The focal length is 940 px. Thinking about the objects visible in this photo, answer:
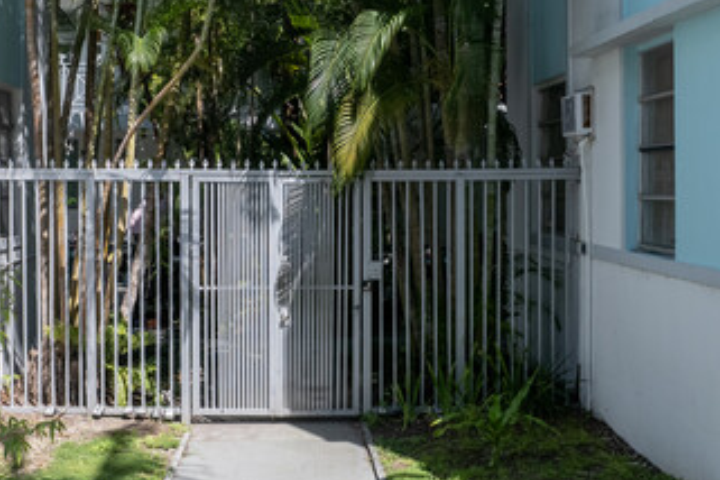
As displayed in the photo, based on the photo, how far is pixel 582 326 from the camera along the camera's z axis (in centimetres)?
859

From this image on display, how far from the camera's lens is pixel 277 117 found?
10602mm

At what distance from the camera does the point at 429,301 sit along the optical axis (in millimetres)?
8641

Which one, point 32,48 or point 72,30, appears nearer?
point 32,48

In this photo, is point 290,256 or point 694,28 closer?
point 694,28

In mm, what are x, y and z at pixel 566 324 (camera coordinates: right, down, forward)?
(1827, 742, 8885)

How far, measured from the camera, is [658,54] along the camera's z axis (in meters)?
7.42

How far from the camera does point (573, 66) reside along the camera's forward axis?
859 cm

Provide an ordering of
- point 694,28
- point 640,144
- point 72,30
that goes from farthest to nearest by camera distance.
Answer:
point 72,30 > point 640,144 > point 694,28

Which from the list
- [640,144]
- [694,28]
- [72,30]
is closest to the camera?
[694,28]

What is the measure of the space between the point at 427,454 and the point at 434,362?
3.53 feet

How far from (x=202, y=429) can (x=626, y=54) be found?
15.0ft

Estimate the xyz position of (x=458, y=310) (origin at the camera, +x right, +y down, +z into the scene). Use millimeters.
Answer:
(818, 591, 8263)

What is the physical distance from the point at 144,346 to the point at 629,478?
3979mm

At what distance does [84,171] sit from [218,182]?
3.74 ft

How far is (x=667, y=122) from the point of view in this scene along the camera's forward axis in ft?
24.0

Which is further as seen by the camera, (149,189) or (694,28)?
(149,189)

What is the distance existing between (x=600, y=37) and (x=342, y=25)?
2.10 meters

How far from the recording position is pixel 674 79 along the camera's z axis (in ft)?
22.6

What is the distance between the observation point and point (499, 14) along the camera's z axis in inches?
320

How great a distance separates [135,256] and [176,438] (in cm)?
227

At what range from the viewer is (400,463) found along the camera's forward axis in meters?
7.16

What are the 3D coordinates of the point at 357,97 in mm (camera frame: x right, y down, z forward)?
(-24, -1177, 7774)
